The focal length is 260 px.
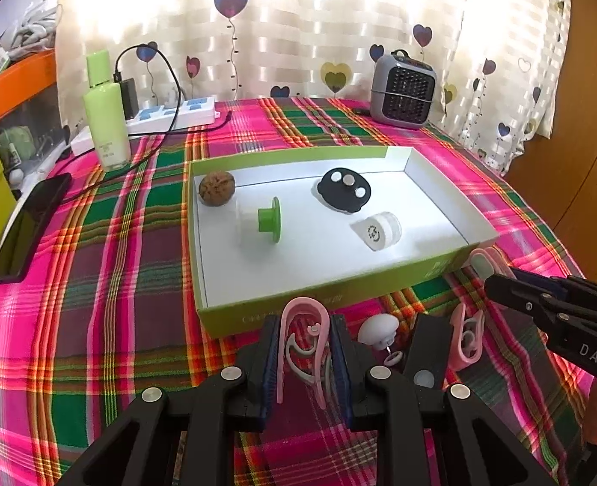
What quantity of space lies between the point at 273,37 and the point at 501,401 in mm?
615

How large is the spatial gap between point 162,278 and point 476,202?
1.153ft

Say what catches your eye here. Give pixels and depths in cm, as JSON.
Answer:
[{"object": "white power strip", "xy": [195, 115], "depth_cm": 34.2}, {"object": "small white mushroom-shaped knob", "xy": [379, 328], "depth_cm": 13.5}, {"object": "green box", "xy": [325, 290], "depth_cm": 14.1}, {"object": "walnut", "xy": [217, 188], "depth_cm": 20.7}, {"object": "plaid worktop", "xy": [90, 264], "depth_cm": 16.9}, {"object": "white-and-green spool", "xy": [261, 223], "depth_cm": 18.2}]

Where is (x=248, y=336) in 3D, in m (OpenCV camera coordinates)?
(-0.030, 0.055, 0.147)

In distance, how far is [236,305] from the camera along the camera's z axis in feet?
0.403

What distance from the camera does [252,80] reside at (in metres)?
0.458

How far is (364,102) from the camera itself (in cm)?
52.1

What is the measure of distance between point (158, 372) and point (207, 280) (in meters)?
0.071

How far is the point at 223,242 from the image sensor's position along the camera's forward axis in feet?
0.639

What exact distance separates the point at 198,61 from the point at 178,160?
0.288 metres

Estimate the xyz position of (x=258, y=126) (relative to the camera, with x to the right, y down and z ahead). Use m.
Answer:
(-0.060, -0.172, 0.360)

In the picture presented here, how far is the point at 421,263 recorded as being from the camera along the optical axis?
0.159 meters

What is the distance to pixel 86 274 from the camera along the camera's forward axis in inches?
6.38

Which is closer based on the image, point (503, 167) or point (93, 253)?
point (93, 253)

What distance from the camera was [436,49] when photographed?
452 mm

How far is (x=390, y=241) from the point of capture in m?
0.189

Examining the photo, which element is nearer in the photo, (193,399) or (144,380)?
(193,399)

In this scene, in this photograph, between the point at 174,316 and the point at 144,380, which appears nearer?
the point at 144,380
